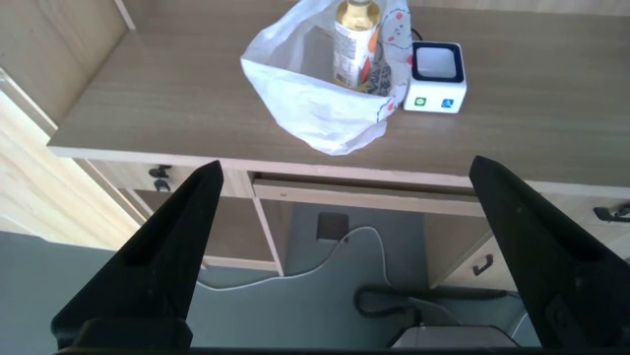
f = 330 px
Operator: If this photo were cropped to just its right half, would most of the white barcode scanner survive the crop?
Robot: Yes.
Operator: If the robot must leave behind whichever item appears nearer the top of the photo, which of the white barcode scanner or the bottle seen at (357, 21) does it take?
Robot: The white barcode scanner.
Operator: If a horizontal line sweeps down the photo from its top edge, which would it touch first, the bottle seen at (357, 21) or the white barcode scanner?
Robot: The bottle.
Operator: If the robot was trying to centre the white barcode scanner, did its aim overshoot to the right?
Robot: No.
